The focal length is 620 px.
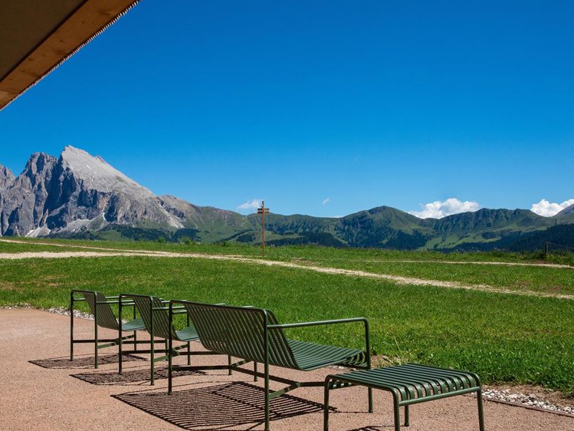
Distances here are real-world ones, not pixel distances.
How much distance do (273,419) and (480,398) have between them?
1.61 m

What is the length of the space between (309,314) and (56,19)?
292 inches

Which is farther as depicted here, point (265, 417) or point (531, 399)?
point (531, 399)

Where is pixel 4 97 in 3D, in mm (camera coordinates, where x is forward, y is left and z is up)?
(7871, 3555, 1481)

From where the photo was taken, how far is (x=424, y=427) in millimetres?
4706

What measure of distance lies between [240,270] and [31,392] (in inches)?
658

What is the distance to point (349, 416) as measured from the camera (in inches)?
199

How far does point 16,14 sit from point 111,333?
5.55 meters

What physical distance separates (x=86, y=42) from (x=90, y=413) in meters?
3.39

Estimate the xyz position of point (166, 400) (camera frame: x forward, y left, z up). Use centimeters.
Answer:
(552, 107, -165)

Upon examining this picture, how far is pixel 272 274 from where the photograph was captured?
70.0 feet

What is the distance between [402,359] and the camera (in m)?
7.50

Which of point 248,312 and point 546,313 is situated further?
point 546,313

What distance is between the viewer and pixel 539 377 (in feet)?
20.6

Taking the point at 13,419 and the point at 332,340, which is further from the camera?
the point at 332,340

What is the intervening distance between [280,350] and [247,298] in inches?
395

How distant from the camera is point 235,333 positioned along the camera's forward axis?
506 centimetres

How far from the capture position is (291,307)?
41.8 feet

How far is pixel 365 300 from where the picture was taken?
1499cm

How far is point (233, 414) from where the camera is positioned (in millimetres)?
5078

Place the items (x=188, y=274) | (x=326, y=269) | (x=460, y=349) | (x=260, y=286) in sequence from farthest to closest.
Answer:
(x=326, y=269) → (x=188, y=274) → (x=260, y=286) → (x=460, y=349)

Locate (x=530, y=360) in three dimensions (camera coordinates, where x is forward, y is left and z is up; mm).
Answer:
(7002, -2748, -1639)

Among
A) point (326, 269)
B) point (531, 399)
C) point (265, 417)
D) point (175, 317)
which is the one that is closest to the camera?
point (265, 417)
